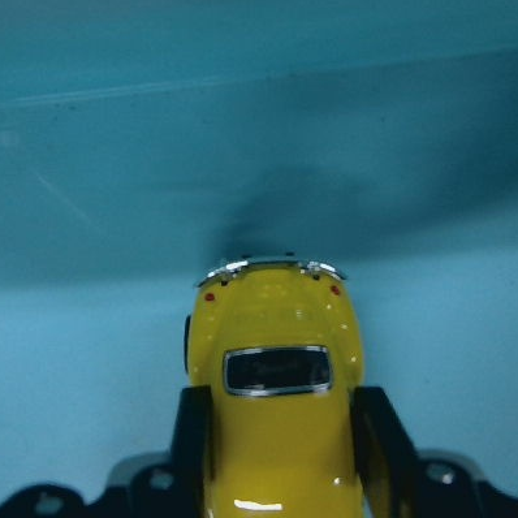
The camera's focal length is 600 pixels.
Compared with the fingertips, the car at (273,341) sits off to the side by 0.3 centimeters to the left.
